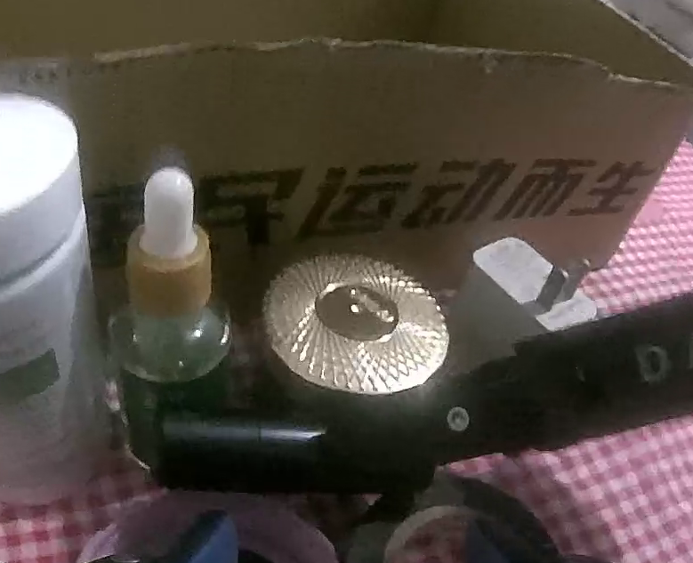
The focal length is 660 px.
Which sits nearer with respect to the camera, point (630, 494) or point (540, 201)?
point (630, 494)

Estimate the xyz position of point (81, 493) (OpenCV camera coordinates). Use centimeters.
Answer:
(-7.9, 6.1, 18.0)

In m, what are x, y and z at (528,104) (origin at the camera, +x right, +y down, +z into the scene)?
(0.059, -0.059, 0.208)

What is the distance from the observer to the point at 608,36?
282 millimetres

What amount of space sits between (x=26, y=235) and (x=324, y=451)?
82 mm

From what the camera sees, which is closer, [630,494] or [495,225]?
[630,494]

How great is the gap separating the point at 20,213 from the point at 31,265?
0.54 inches

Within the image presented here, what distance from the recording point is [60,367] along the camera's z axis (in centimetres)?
14.6

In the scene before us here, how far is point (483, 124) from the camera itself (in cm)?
20.8

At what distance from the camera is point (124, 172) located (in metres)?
0.171

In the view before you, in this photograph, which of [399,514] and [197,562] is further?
[399,514]

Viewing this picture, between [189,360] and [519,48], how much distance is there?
0.880 ft

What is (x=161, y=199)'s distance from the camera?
0.450ft

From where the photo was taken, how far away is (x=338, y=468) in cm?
15.3

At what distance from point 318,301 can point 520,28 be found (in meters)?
0.227

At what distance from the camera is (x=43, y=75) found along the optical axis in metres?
0.142

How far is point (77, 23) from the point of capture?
1.080 ft

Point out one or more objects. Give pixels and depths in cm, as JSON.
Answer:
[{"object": "open cardboard box", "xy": [350, 143], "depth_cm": 19.6}, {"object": "gold-lidded jar", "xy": [355, 339], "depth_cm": 18.8}, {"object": "white charger plug", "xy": [519, 285], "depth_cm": 21.3}, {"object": "pink checked cloth", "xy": [662, 481], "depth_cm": 22.2}, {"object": "dropper bottle", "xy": [170, 303], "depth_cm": 14.9}]
